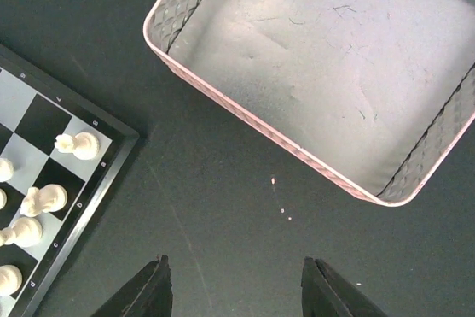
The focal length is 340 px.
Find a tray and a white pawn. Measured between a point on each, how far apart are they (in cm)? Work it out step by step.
Tray: at (362, 61), depth ≈ 21.5 cm
White pawn: at (83, 145), depth ≈ 20.8 cm
Offset in the image plane ≈ 18.5 cm
Depth offset = 21.5 - 20.8 = 0.7 cm
Total distance = √(offset in the image plane² + depth offset²) = √(18.5² + 0.7²) = 18.5 cm
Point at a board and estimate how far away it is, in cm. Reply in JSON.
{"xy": [14, 108], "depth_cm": 22.7}
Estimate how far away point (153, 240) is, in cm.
23.0
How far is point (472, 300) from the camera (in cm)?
20.5
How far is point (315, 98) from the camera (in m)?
0.218
